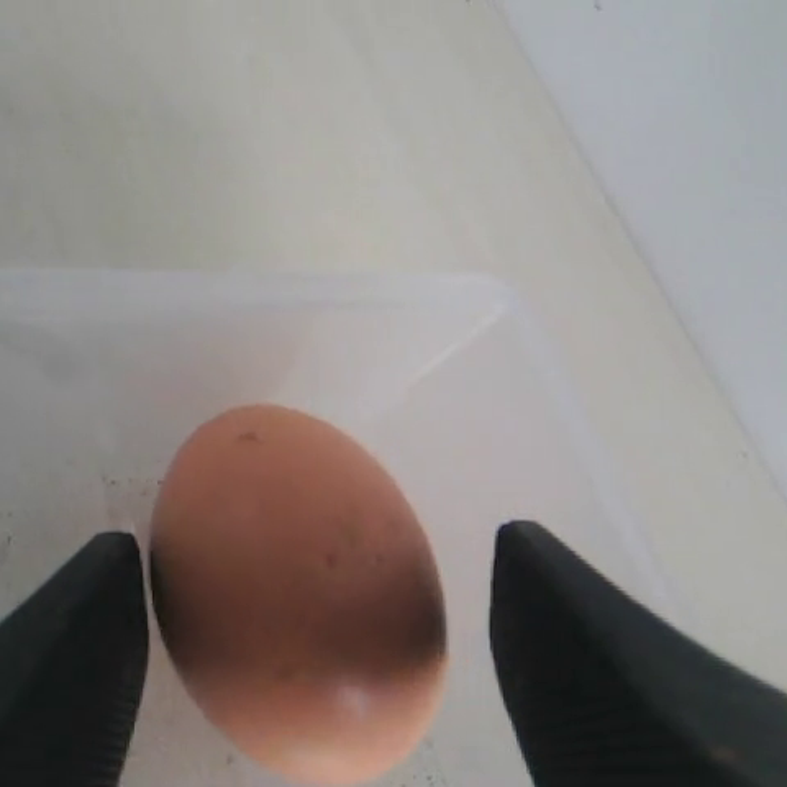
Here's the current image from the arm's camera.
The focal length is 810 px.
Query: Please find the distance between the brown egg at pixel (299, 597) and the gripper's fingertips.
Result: I estimate 1.5cm.
